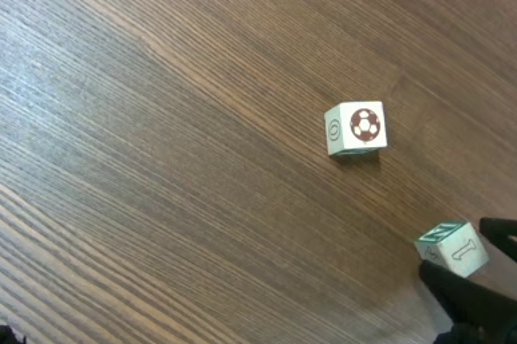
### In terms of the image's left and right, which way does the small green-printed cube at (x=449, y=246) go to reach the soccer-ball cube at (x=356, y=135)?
Left

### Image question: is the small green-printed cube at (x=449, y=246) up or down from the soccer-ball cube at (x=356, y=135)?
Down

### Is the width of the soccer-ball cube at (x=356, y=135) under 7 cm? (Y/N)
Y

